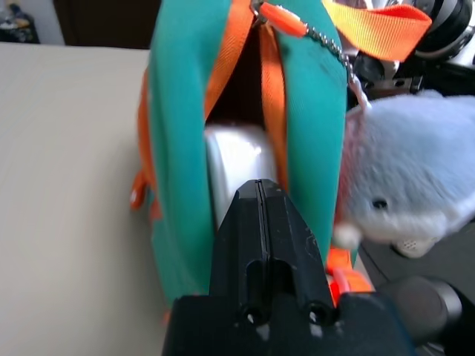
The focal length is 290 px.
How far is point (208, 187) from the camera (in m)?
0.118
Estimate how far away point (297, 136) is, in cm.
11.3
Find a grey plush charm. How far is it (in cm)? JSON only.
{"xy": [429, 196], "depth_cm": 11.2}
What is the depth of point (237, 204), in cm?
9.8
